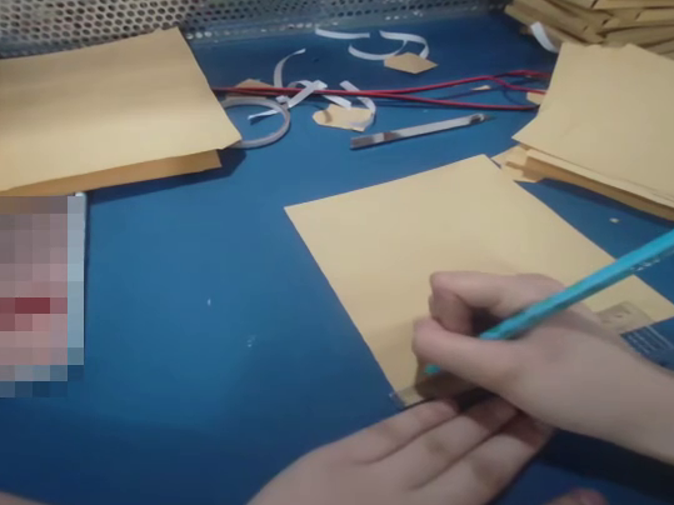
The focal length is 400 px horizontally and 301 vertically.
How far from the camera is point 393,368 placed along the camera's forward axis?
241mm

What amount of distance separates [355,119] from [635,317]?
10.58 inches

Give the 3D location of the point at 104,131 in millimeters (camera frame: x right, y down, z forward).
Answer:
(-199, -137, 305)

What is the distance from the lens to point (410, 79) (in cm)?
39.2

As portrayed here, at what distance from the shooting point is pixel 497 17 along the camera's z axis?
47.3 centimetres

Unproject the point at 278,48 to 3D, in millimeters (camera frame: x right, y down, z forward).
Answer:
(-66, -313, 416)

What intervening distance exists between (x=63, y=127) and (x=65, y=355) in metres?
0.249

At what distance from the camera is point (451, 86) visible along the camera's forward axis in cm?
38.4

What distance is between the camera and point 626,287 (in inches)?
11.23

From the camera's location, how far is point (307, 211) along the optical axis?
0.288m

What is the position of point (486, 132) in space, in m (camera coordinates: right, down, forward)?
(0.126, -0.138, 0.348)

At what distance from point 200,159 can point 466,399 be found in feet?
0.858

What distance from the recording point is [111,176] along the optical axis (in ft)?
0.898

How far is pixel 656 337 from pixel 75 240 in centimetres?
35.5

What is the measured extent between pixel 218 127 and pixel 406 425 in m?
0.291

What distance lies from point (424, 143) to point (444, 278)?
0.642 ft

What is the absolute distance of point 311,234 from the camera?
0.278 metres

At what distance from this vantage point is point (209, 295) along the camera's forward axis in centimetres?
25.2
